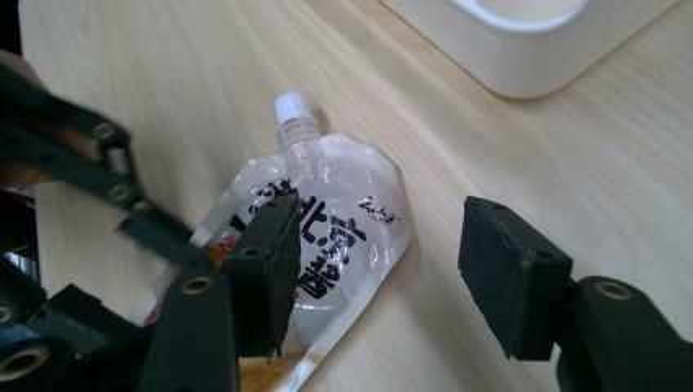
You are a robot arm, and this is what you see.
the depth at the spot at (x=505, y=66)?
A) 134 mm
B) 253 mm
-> A) 134 mm
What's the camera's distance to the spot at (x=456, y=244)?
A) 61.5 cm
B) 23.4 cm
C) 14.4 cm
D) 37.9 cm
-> C) 14.4 cm
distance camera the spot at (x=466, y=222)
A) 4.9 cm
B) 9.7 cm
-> B) 9.7 cm
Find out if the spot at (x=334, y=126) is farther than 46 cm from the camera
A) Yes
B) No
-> B) No
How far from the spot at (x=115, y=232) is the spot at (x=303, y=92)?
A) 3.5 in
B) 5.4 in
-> B) 5.4 in
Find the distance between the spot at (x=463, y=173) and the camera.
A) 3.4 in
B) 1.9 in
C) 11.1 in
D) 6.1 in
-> D) 6.1 in
